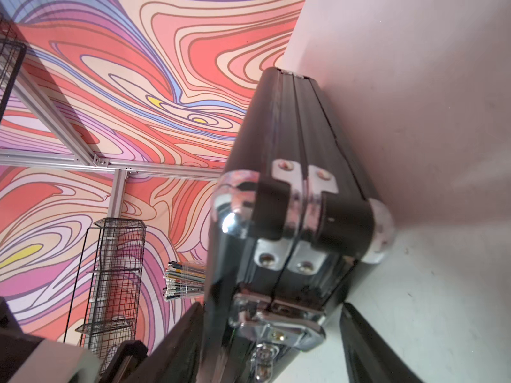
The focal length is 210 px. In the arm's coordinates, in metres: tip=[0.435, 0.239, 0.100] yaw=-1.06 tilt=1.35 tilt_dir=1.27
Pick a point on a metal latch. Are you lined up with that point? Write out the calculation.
Metal latch: at (272, 322)
Spot straight below the gripper: (273, 314)
Gap right in the image ~ 0.008 m
Gap up in the image ~ -0.001 m
Image right, in the arm's axes = (cos(yaw), sin(yaw)) = (cos(-1.06), sin(-1.06)) = (0.489, -0.872)
Image up, in the arm's axes = (-sin(yaw), cos(yaw)) = (0.872, 0.489)
Move = gap right * image right + gap up * image up = 0.008 * (0.489, -0.872) + (-0.001) * (0.872, 0.489) = (0.003, -0.007) m
Goal = tip + move = (0.435, 0.239) + (0.003, -0.007) = (0.438, 0.232) m
Distance to move = sqrt(0.003**2 + (-0.007)**2) = 0.008 m
Lined up (within 0.02 m)? 0.008 < 0.02, so yes
